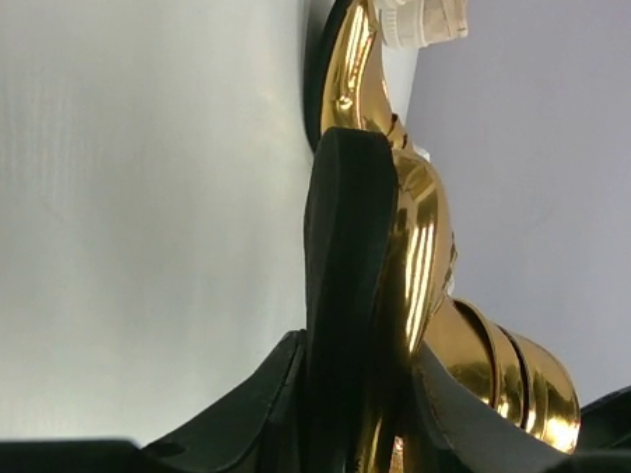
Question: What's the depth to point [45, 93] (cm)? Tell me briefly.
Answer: It's about 24.6 cm away.

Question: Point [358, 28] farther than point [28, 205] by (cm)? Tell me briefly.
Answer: 18.7 cm, approximately.

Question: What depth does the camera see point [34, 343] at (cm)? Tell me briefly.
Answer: 26.7 cm.

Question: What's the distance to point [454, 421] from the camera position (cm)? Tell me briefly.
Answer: 8.2 cm or so.

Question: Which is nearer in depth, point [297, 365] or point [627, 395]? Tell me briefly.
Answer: Should be point [297, 365].

